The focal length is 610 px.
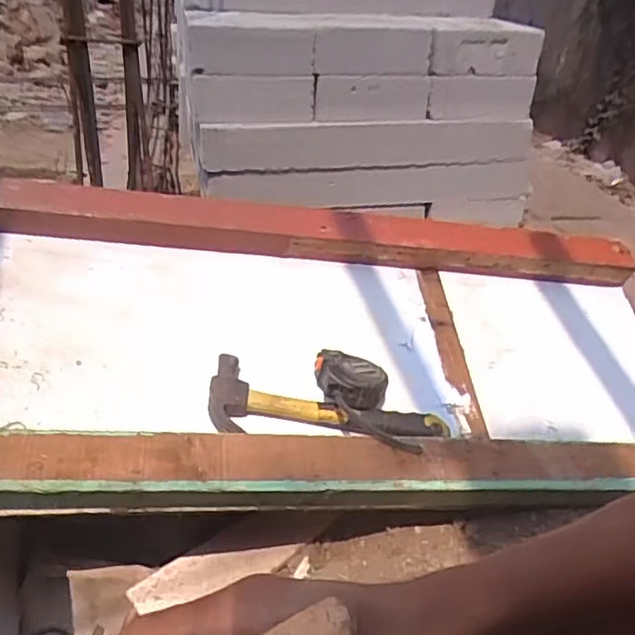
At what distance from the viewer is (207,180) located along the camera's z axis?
3.451 feet

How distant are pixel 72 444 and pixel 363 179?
73.1 cm

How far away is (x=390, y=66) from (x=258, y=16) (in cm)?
23.3

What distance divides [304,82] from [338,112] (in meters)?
0.09

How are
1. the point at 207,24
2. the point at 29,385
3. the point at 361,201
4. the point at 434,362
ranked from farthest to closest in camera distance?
the point at 361,201 → the point at 207,24 → the point at 434,362 → the point at 29,385

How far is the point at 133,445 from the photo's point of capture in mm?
545

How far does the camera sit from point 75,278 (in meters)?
0.70

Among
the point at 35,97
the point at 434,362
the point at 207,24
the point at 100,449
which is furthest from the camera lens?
the point at 35,97

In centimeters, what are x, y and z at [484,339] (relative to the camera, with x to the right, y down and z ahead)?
(21.4, 2.8, 78.3)

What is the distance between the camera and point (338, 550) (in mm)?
664

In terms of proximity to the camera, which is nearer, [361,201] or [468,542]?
[468,542]

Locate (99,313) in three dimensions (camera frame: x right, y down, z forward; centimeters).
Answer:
(-24.3, -0.5, 68.1)

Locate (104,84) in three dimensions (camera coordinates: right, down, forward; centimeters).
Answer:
(-72.6, -79.4, 208.9)

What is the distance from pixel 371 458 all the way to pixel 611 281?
1.727 feet

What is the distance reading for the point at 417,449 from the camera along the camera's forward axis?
0.60 metres

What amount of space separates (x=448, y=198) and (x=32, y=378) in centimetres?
83.3

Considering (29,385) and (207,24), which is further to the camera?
(207,24)

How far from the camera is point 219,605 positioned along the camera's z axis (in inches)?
8.39

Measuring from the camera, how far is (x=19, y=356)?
2.059 ft

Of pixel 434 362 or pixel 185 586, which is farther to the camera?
pixel 434 362

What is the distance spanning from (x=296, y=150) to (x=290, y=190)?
76 millimetres

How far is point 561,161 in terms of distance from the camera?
104.46 inches

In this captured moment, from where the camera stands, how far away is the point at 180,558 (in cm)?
66.9
